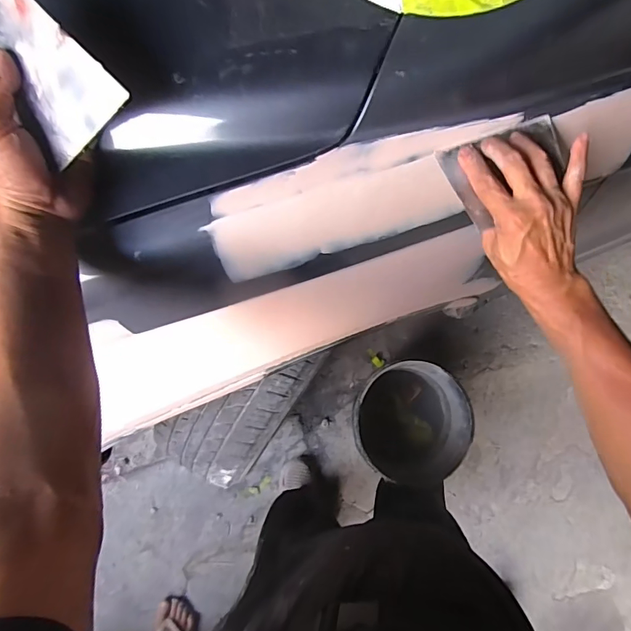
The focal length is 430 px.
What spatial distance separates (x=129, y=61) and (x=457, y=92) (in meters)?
0.297

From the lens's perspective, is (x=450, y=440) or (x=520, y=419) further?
(x=520, y=419)

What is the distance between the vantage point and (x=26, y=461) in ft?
0.915

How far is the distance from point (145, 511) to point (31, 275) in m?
1.167

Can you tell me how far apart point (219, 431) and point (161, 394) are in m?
0.239

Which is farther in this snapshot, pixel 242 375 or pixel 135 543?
pixel 135 543

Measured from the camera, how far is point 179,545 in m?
1.315

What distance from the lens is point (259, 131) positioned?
0.407 meters

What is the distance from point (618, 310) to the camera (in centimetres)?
137.4

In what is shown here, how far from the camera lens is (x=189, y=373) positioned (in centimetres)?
54.4

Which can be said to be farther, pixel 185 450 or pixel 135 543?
pixel 135 543

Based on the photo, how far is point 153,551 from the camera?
4.250ft

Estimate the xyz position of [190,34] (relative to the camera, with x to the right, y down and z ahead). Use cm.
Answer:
(-10.3, -23.7, 39.1)

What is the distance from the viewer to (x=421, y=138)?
0.408 metres

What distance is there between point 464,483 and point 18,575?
125.6 centimetres

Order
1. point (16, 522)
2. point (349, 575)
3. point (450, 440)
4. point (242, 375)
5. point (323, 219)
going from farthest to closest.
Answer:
point (450, 440) → point (242, 375) → point (323, 219) → point (349, 575) → point (16, 522)

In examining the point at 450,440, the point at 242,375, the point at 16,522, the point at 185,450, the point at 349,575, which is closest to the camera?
the point at 16,522

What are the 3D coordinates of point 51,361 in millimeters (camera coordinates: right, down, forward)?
(-185, 34, 326)

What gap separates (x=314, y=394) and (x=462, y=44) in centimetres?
111.3

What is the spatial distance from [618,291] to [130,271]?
4.904 feet

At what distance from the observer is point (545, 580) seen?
1208 mm

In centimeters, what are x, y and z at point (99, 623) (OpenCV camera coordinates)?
(-59.3, 85.9, 123.4)

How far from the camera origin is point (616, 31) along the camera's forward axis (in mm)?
390
